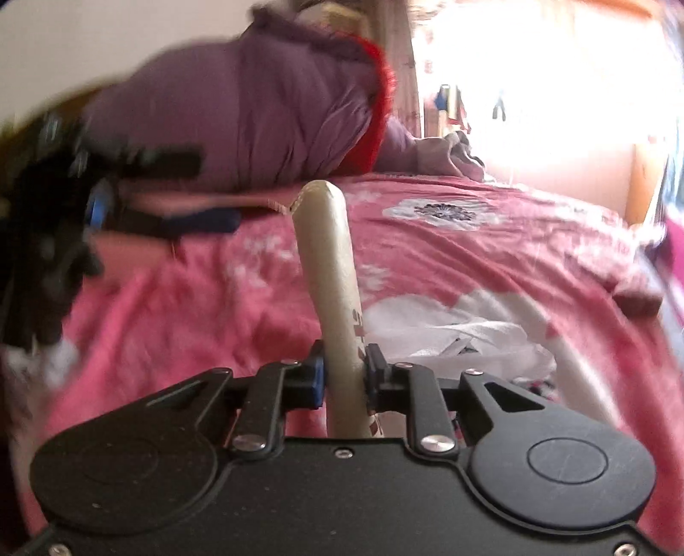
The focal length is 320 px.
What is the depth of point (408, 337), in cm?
24.4
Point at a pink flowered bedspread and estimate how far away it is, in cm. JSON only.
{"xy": [440, 248], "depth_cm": 40.2}
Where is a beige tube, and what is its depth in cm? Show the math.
Location: (319, 209)
Edges: (316, 312), (360, 306)
Span in pixels = sqrt((360 - 316)^2 + (312 - 306)^2) = 44 px
Real span ≈ 1.7 cm
Distance from the camera = focal length * real span / span in pixels = 320 * 1.7 / 44 = 12.4 cm
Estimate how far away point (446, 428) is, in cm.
6.1
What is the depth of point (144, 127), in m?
0.525
